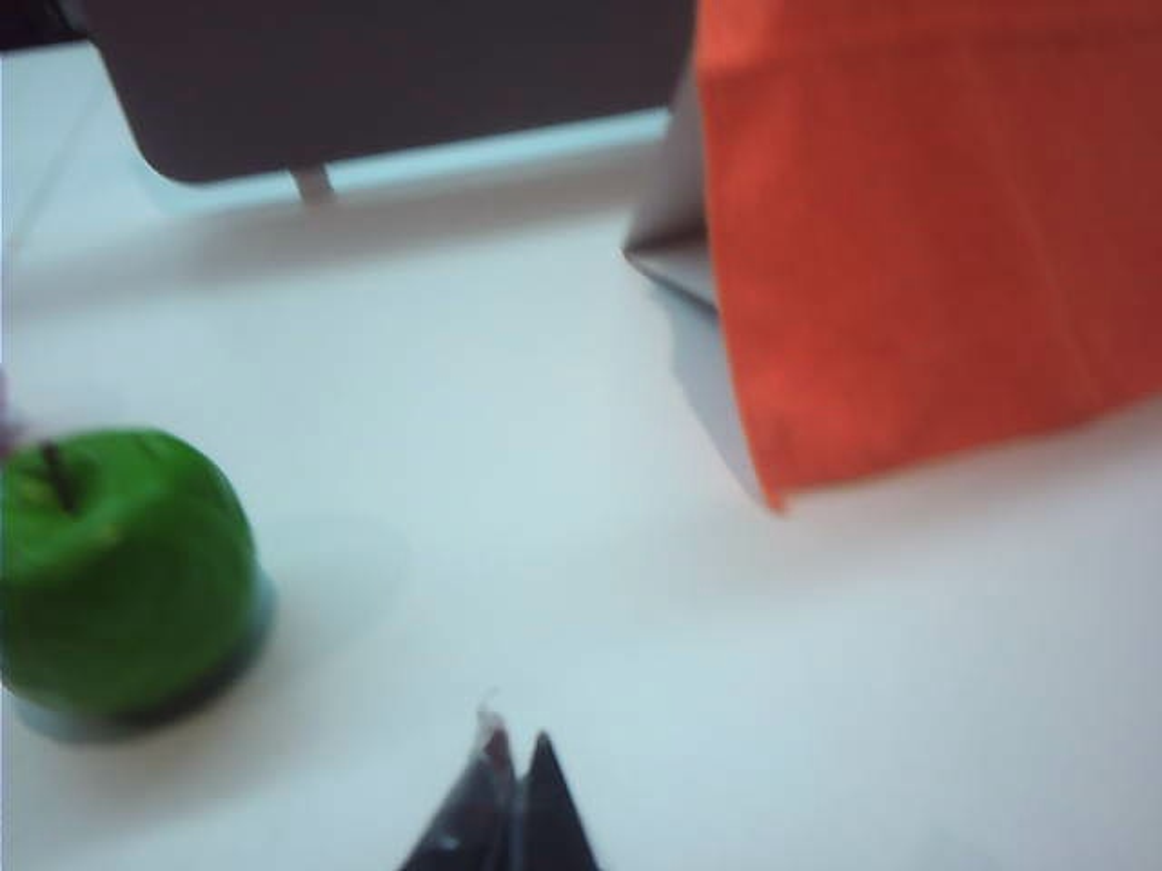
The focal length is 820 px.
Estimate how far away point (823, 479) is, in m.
0.316
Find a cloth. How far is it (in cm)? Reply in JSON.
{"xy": [926, 238], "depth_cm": 29.3}
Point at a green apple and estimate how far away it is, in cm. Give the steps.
Location: (118, 572)
Endpoints: (129, 429), (129, 712)
Apparent span = 712 − 429 = 283 px
True span ≈ 8.3 cm
Distance from the camera = focal length × true span ÷ apparent span = 820 × 8.3 ÷ 283 = 24.0 cm
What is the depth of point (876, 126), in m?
0.274
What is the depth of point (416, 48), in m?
0.558
